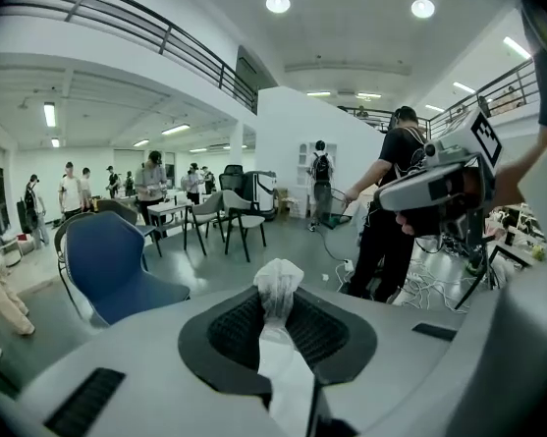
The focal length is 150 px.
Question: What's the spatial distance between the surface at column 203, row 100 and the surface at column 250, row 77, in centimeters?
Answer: Roughly 551.3 centimeters in a straight line.

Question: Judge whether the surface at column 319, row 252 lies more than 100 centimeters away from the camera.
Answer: yes

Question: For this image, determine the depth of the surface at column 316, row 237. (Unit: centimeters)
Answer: Approximately 274.0 centimeters.

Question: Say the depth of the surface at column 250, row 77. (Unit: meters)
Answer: Its depth is about 5.486 meters.

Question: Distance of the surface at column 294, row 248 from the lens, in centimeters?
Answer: 228.3 centimeters, roughly.

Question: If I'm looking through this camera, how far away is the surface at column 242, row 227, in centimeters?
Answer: 175.7 centimeters.

